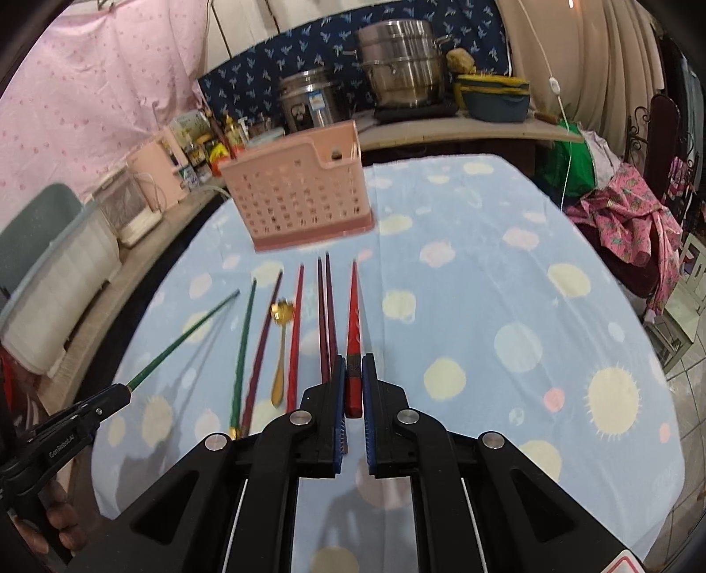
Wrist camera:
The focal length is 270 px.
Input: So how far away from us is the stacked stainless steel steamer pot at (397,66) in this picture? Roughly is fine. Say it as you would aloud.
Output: Six hundred twenty-nine millimetres
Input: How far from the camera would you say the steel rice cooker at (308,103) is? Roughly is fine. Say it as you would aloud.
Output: Eight hundred ten millimetres
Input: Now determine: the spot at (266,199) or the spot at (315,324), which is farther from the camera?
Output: The spot at (266,199)
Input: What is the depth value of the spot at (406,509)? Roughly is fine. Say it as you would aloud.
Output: One hundred thirty-four millimetres
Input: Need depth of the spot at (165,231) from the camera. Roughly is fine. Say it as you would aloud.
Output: Five hundred thirty-two millimetres
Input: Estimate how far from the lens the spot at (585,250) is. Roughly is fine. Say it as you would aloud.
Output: Two hundred fifty millimetres
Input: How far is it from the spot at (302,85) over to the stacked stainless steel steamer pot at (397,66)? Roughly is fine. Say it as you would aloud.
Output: Three hundred fifty-two millimetres
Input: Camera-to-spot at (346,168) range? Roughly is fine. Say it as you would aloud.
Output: Three hundred seventeen millimetres
